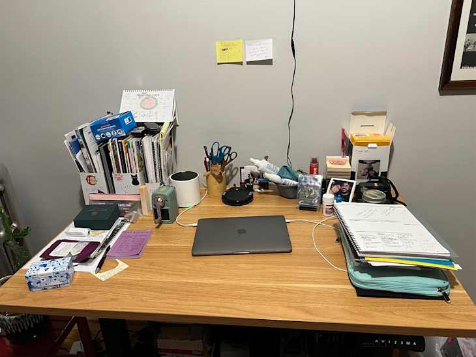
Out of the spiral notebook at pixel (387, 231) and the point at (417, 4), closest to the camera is the spiral notebook at pixel (387, 231).
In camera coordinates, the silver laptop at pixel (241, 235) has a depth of 1.39 m.
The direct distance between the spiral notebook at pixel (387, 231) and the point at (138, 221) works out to 0.83 m.
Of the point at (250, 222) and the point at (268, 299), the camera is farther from the point at (250, 222).
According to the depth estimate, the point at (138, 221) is 1.53 m from the camera.
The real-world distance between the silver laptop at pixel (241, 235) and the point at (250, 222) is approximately 0.08 m.
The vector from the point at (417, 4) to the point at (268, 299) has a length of 1.10 m.
